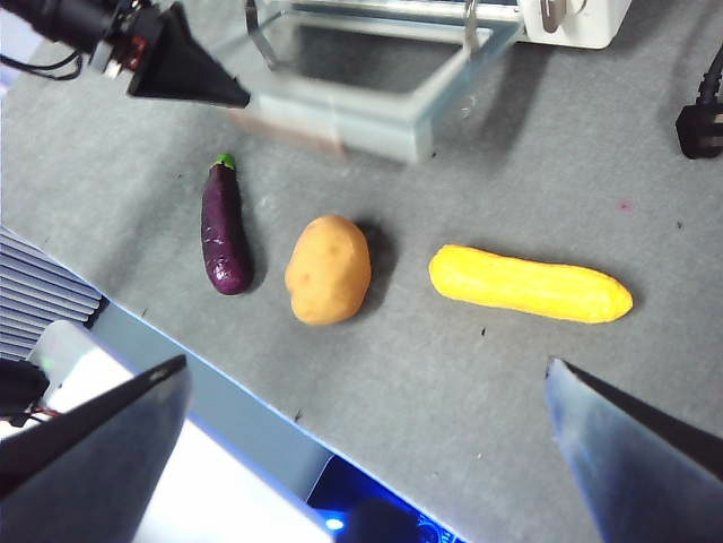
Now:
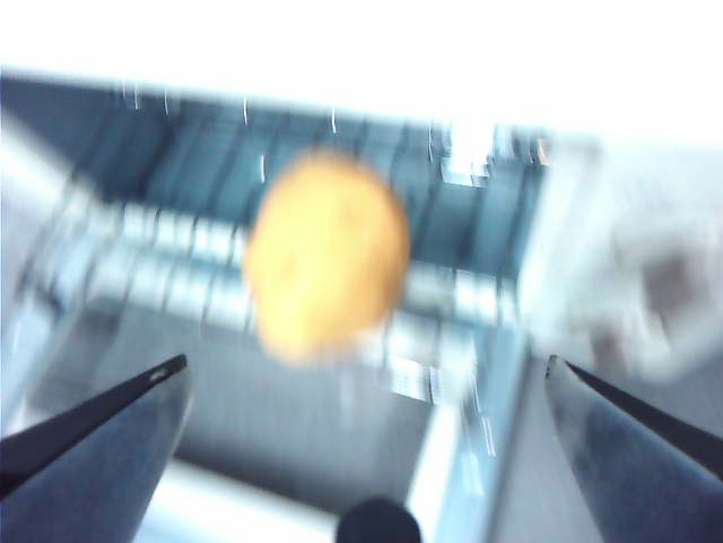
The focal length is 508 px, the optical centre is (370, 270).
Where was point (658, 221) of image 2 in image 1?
out of view
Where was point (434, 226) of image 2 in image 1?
out of view
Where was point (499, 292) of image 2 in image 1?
out of view
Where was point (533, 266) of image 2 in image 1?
out of view
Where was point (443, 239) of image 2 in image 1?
out of view
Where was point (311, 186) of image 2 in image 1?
out of view
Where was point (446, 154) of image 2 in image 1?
out of view
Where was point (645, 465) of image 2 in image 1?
on the gripper
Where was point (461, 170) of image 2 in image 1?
out of view
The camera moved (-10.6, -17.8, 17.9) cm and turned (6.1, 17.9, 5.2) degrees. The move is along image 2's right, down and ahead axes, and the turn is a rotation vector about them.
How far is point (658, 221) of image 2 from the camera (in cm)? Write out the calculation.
Match in image 1: out of view, so can't triangulate
Estimated depth ≈ 13.7 cm
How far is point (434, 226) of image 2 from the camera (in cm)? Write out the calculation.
Match in image 1: out of view, so can't triangulate
Estimated depth ≈ 32.5 cm
